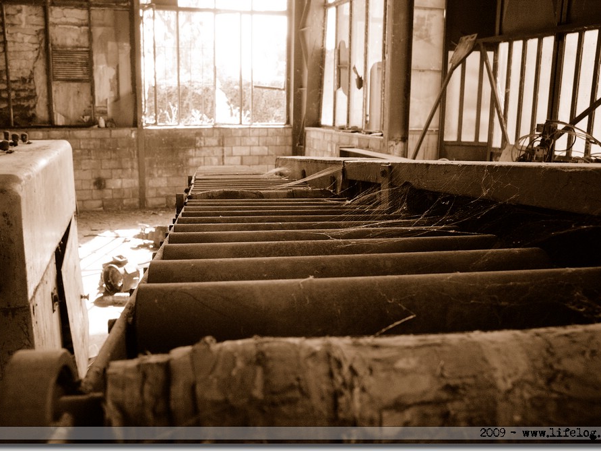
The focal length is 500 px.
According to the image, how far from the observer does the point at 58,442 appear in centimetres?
77

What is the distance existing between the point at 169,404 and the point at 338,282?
0.62m

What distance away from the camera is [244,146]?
1083 centimetres

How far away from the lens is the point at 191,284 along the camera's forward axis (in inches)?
51.6

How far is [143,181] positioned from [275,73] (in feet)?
12.2

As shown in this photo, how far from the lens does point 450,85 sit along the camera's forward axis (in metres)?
7.53

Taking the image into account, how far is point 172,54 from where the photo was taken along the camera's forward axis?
10.2m

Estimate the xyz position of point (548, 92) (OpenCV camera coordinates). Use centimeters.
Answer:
(296, -159, 606)

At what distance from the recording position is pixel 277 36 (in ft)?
35.7

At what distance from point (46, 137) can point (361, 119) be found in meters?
6.00

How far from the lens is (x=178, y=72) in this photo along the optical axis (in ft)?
33.6

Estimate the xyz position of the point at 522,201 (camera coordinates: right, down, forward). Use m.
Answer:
(0.73, -0.08, 1.66)

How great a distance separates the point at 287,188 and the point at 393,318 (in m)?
2.92

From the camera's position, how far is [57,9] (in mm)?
9311

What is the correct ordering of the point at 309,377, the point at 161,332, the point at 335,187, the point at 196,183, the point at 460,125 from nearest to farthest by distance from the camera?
the point at 309,377
the point at 161,332
the point at 335,187
the point at 196,183
the point at 460,125

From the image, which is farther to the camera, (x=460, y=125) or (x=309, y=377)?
(x=460, y=125)

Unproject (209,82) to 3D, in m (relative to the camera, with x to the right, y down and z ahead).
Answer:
(-1.92, -3.00, 10.51)

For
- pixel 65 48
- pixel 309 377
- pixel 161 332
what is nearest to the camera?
pixel 309 377

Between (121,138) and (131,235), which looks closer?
(131,235)

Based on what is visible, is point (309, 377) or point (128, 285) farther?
point (128, 285)

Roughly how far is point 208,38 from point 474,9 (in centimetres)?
540

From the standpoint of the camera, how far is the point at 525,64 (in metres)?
6.47

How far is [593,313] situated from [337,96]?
9.20 meters
